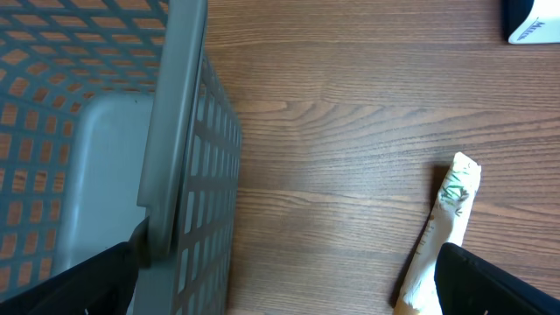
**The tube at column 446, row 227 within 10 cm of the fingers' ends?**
no

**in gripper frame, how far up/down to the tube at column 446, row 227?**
down 14.7 cm

